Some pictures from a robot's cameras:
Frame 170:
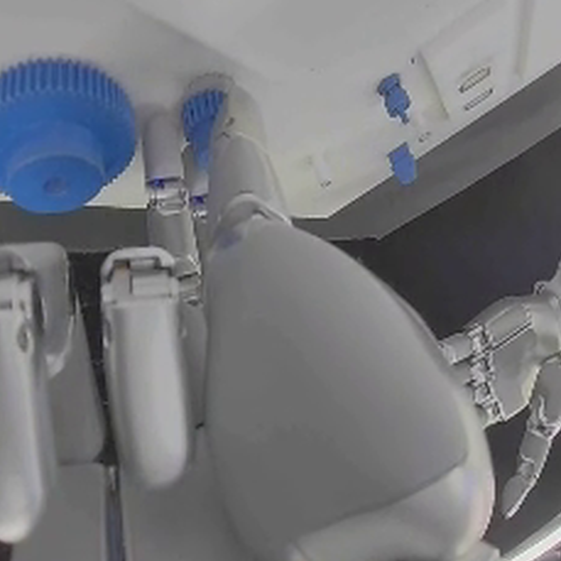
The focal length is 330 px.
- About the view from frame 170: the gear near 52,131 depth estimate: 3.4 inches
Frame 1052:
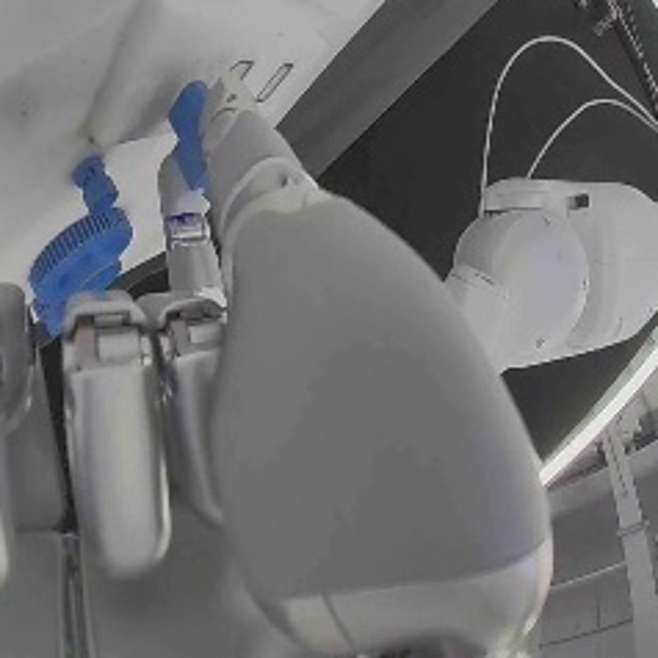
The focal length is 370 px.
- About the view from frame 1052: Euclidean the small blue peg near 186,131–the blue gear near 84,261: 3.4 inches
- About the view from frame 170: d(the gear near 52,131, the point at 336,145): 6.6 inches
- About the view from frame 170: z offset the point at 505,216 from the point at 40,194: 26.8 inches
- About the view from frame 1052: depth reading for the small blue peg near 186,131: 4.6 inches
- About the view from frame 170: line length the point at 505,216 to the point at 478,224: 3.1 inches
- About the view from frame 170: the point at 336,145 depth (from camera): 8.1 inches
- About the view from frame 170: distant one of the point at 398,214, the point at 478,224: the point at 478,224
